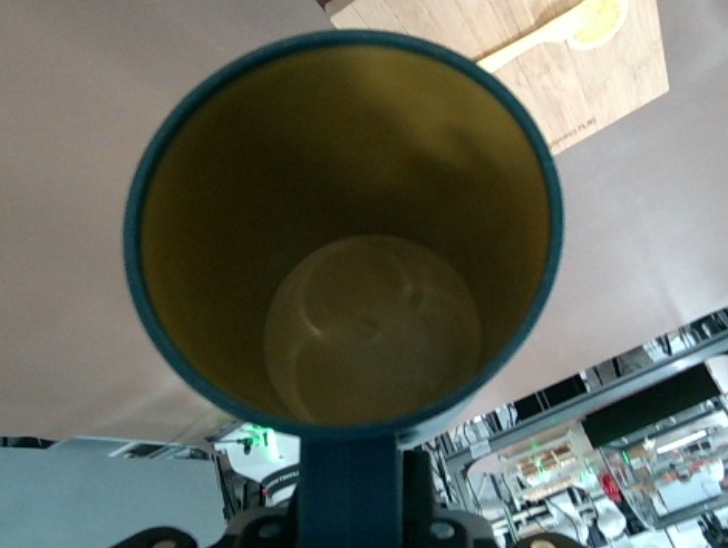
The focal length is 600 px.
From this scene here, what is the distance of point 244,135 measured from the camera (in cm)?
13.1

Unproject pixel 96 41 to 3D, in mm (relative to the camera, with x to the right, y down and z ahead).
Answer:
(-190, -166, 441)

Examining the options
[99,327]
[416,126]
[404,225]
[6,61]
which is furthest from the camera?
[99,327]

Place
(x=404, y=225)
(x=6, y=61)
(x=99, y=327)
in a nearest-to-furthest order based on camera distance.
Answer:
(x=404, y=225), (x=6, y=61), (x=99, y=327)

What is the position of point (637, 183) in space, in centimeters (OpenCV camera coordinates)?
(38.5, -12.7, 81.6)

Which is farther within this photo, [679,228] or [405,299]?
[679,228]

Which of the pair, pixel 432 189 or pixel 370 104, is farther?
pixel 432 189

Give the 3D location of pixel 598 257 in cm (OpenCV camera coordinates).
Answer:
(40.4, -2.8, 100.2)

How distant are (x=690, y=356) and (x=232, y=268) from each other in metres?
2.178

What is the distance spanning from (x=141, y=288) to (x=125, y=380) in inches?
34.09

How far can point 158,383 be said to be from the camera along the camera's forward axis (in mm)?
942

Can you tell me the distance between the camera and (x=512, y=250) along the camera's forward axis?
13.9cm

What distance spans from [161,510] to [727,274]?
1.678m

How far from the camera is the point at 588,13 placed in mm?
505

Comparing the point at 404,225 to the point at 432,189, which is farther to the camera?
the point at 404,225

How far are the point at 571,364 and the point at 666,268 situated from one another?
1.535ft

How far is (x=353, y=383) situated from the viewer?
0.594ft

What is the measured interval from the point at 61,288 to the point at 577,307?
0.909m

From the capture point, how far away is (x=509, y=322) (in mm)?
133

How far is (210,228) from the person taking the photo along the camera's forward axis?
14.0 centimetres

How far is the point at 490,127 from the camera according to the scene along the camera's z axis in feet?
0.405

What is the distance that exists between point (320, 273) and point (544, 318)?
1.057 metres

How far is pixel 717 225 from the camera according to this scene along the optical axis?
40.15 inches
